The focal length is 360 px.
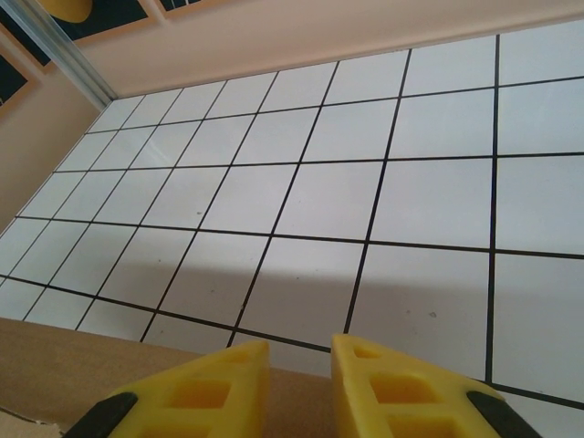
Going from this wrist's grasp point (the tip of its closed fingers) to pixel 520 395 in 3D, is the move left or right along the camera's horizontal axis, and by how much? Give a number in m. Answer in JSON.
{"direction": "right", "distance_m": 0.139}

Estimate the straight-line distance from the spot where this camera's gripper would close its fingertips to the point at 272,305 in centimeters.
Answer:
23.3

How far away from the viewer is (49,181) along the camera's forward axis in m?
0.636

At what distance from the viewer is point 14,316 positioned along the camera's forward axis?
44.9cm

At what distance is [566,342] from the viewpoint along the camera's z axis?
0.227 m

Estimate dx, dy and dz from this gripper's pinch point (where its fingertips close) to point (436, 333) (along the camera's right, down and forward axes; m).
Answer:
(0.102, 0.045, 0.165)

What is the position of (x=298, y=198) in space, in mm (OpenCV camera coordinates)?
(8, -26, 387)

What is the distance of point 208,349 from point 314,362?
100 mm

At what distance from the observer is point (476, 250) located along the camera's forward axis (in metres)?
0.282

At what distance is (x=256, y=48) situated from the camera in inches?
23.12

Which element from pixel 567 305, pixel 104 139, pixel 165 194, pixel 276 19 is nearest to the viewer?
pixel 567 305

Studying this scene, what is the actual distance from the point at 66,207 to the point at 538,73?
650 millimetres

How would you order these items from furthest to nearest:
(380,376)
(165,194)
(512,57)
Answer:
1. (165,194)
2. (512,57)
3. (380,376)

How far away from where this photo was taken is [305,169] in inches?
16.12

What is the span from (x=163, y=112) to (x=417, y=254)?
0.511m

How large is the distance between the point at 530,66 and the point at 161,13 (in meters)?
0.544

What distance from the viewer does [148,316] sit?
367mm

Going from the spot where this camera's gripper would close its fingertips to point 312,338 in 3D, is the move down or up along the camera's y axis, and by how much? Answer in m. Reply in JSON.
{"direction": "down", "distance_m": 0.059}

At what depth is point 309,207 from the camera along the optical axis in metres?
0.373

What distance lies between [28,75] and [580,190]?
0.860 meters

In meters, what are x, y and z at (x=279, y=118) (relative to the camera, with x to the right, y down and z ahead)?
(-0.016, -0.141, 0.487)

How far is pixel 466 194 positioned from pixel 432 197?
0.029 m

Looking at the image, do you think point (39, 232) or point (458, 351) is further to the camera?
point (39, 232)

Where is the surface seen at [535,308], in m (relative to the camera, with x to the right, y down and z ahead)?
(0.166, 0.059, 0.244)

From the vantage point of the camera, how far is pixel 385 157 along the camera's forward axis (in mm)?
375

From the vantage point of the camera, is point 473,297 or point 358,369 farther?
point 473,297

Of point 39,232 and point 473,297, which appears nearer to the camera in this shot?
point 473,297
